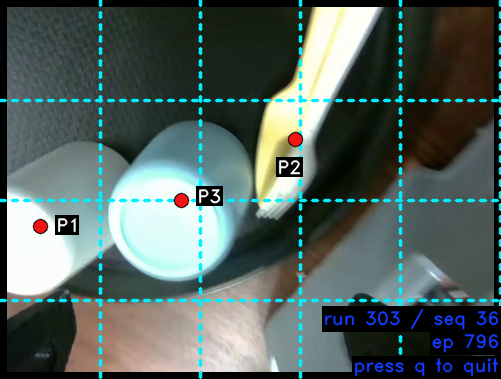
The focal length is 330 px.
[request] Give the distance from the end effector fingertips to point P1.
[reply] Roughly 96mm.
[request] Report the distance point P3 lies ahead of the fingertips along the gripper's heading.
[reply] About 53mm, forward only.
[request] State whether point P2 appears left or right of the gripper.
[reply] For point P2, it's right.
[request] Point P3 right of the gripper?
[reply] No
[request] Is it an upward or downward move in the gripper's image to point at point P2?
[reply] Head up to aim at point P2.
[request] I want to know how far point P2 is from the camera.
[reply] I'd estimate 201mm.
